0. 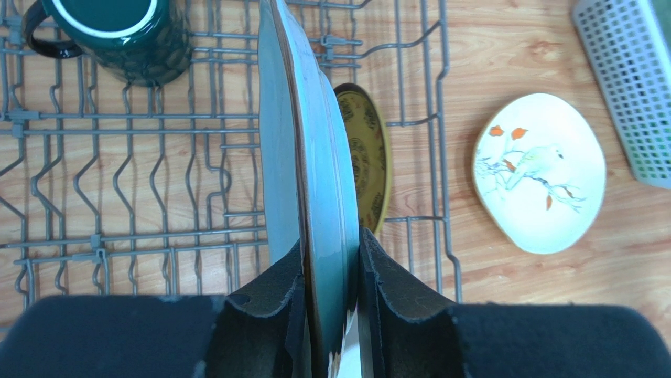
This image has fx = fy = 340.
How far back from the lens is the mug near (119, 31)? 9.7 inches.
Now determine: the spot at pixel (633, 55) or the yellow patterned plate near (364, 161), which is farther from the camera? The spot at pixel (633, 55).
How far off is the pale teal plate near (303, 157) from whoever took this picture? 3.9 inches.
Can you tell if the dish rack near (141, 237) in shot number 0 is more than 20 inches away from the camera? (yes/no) No.
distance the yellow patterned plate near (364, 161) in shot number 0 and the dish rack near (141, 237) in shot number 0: 8.9 inches.
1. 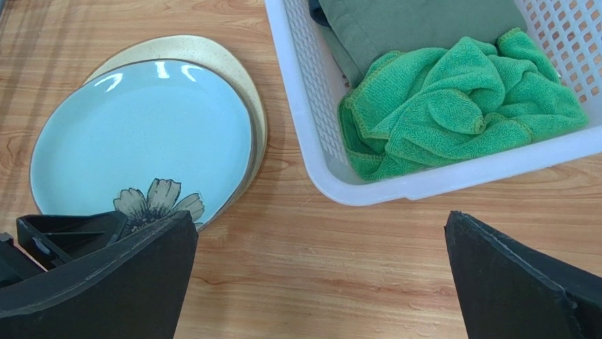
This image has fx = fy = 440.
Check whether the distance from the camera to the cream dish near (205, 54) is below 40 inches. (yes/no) Yes.
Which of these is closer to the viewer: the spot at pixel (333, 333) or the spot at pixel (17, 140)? The spot at pixel (333, 333).
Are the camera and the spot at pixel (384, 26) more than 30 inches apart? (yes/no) No.
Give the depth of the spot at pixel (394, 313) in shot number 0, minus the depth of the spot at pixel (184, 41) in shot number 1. -15.1 inches.
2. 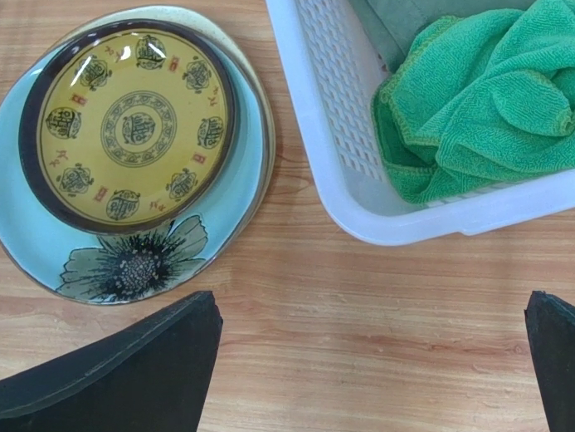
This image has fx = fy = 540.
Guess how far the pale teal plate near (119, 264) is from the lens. 14.7 inches.
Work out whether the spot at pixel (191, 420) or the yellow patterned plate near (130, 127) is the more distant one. The yellow patterned plate near (130, 127).
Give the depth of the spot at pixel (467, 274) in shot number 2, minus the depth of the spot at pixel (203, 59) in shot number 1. -4.1 inches.
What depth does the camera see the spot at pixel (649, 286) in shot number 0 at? 19.6 inches.
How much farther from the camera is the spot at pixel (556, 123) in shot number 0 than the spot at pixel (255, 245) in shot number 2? 2.6 inches.
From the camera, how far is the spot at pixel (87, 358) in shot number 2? 4.0 inches.
